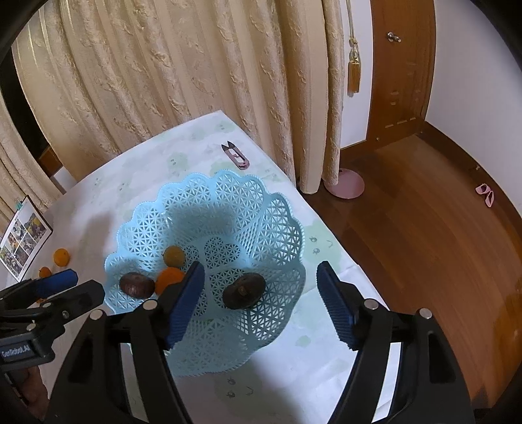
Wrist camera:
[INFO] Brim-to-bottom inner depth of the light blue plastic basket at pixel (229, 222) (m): 0.050 m
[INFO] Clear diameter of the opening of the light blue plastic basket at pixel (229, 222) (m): 0.200 m
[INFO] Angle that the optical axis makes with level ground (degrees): 51 degrees
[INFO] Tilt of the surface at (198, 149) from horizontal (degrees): 0 degrees
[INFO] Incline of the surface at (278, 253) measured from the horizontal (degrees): 47 degrees
